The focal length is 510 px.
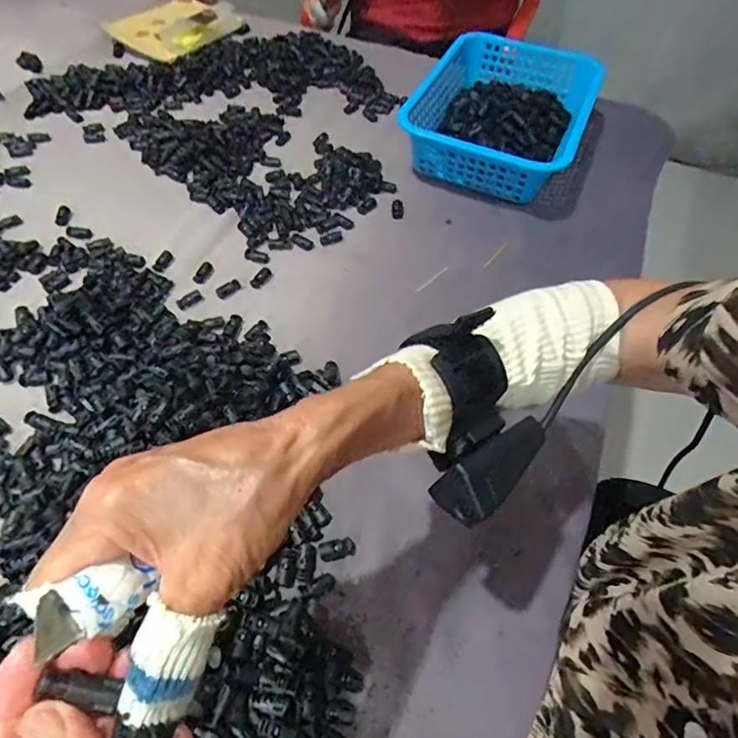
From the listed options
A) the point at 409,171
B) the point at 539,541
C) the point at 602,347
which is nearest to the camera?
the point at 602,347

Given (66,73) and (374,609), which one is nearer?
(374,609)

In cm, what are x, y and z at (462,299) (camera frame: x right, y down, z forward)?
(11.2, -8.3, 60.8)

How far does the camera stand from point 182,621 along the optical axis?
164mm

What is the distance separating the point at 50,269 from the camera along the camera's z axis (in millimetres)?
573

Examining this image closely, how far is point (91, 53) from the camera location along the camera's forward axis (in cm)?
83.8

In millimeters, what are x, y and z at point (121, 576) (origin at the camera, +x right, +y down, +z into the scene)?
(-87, 73, 178)

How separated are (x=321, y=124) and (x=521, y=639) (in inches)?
27.56

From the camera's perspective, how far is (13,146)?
2.295 feet

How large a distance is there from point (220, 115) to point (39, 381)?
1.605 ft

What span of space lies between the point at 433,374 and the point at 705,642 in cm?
18.8

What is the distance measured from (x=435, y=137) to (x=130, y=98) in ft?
1.575

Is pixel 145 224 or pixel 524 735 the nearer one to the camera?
pixel 524 735

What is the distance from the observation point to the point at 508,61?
2.524ft

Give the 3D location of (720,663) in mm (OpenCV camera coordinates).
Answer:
(169, 142, 244)

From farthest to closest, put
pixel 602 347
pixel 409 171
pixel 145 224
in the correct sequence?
1. pixel 409 171
2. pixel 145 224
3. pixel 602 347

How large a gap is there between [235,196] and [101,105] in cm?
31.9

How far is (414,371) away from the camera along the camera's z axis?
23.9 cm

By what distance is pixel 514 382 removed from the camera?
267 mm

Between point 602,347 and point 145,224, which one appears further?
point 145,224

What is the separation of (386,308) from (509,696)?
0.374 m

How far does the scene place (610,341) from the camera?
0.939 feet

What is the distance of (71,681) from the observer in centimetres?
16.2
